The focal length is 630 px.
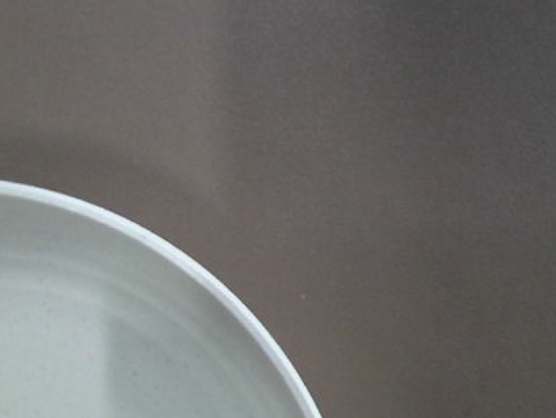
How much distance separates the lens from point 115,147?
6.78 inches

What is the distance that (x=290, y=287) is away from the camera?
0.17 metres

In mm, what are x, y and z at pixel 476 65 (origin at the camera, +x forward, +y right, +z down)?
(160, 50, -36)

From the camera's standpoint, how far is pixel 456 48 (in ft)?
0.53

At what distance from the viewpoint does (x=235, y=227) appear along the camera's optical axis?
16.8cm

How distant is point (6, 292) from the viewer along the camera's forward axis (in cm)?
16.3

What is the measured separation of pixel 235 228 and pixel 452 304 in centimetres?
6.0

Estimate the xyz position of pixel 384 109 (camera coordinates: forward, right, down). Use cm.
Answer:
(16.3, 2.7, -2.6)

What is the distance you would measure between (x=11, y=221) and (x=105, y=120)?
0.124ft

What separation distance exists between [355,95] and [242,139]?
0.03 metres

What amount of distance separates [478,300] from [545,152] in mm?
41

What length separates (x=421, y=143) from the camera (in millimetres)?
161

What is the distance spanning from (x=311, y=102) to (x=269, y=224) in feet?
0.11

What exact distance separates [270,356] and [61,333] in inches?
2.21

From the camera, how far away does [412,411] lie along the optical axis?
162 millimetres

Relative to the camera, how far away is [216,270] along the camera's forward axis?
0.17 metres

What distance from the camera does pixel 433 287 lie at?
6.34 inches

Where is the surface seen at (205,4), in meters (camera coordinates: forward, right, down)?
(0.169, -0.019, -0.053)
